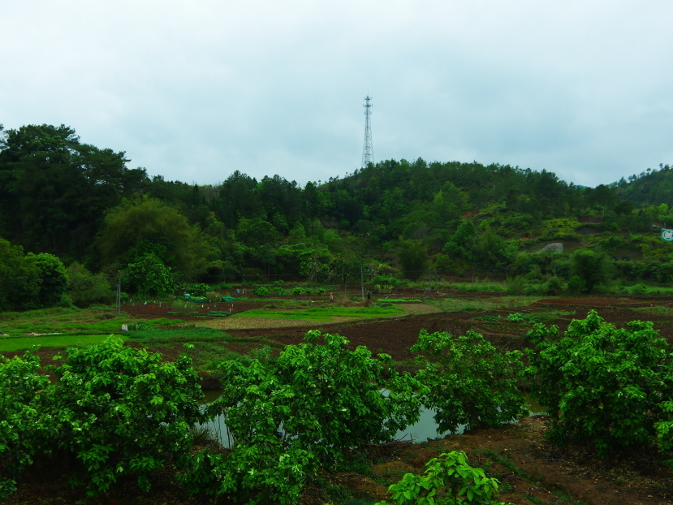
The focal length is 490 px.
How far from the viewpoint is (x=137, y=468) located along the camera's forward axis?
260 inches

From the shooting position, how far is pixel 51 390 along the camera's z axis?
6896 millimetres

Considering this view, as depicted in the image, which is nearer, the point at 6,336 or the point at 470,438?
the point at 470,438

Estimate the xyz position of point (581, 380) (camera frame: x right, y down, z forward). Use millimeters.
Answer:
(4359, 2285, 8929)

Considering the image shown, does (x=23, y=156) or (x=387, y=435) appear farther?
(x=23, y=156)

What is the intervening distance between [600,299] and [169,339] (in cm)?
3625

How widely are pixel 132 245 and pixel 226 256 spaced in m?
15.2

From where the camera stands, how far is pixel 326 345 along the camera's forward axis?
8889 mm

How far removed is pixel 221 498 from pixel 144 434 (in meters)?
1.55

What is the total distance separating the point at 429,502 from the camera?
4144 millimetres

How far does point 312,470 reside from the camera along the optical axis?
22.8 feet

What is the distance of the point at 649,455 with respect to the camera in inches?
348

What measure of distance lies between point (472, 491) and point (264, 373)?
440cm

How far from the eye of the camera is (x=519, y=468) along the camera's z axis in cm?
879

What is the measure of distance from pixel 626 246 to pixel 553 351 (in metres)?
65.2

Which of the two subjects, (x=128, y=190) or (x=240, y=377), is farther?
(x=128, y=190)

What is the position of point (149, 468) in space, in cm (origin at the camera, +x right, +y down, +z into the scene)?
(-258, 299, 661)

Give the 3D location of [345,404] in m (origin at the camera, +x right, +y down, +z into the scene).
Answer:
(0.14, 2.59, 8.32)

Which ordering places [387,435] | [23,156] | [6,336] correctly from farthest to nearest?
[23,156]
[6,336]
[387,435]

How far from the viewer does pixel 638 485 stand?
26.5 ft

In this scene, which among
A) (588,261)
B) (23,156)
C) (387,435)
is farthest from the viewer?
(23,156)

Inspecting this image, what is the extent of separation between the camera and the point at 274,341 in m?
23.6

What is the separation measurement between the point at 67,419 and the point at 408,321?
25408 mm
